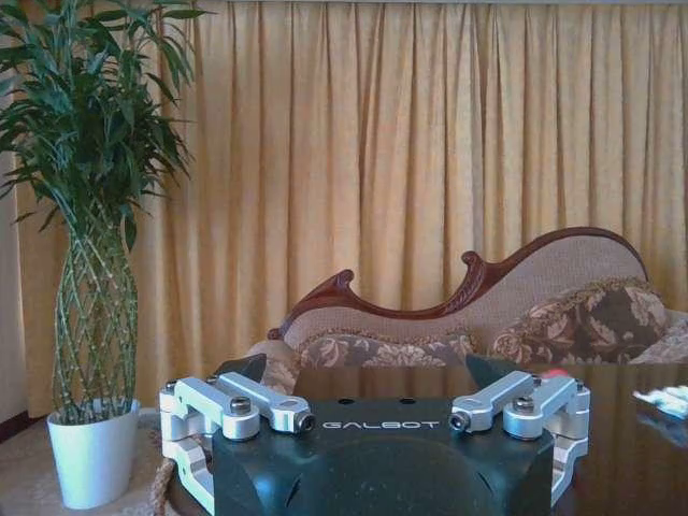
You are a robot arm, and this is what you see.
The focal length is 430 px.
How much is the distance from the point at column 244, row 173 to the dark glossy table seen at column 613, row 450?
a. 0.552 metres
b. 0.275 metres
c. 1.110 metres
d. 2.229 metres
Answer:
d
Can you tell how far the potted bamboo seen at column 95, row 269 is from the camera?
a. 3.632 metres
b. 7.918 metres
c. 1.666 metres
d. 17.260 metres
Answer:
c
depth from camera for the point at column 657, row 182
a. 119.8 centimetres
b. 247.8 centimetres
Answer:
b
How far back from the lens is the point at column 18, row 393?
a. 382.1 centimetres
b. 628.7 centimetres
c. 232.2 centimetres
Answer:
c
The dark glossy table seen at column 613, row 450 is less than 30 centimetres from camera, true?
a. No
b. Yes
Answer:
a
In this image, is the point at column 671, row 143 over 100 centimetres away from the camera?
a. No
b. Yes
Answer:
b
